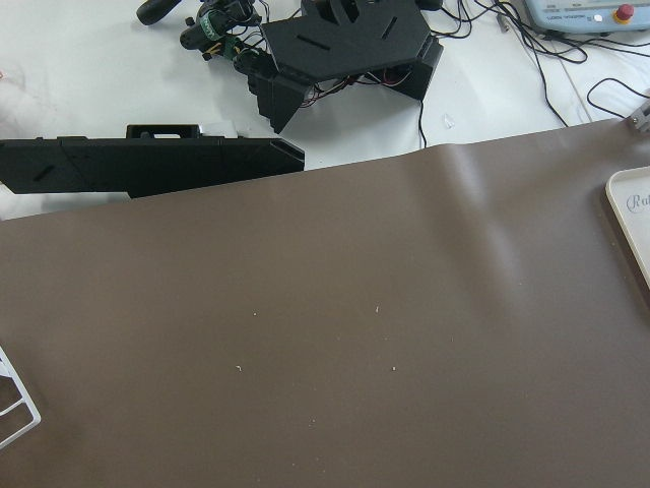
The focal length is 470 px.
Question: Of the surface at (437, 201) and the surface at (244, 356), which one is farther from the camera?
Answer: surface at (437, 201)

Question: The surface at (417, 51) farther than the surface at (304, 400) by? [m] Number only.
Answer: 0.167

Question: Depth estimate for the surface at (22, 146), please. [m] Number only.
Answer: 0.552

